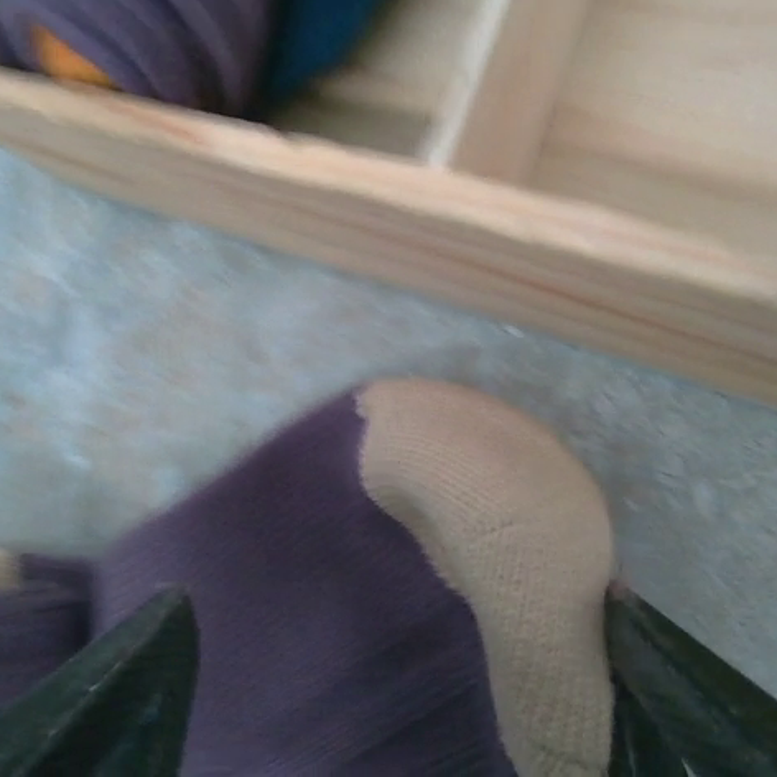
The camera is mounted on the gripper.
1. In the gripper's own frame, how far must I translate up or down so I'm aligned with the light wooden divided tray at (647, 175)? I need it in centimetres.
up: 5.5 cm
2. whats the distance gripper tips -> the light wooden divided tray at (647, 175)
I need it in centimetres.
9.1 cm
